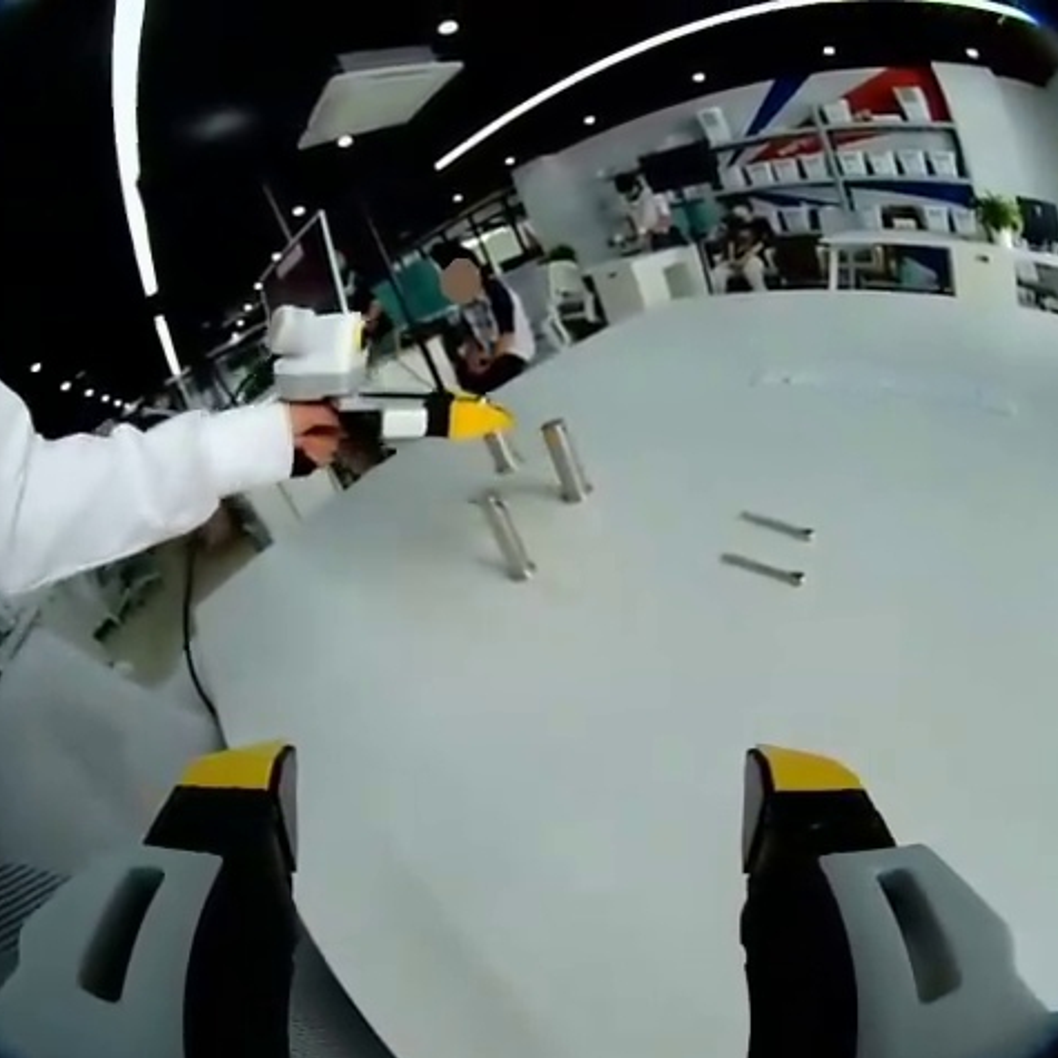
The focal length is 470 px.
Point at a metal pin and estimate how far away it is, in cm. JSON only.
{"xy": [573, 479], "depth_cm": 36.4}
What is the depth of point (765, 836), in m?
0.069
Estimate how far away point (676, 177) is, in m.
2.773
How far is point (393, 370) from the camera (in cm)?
207.6
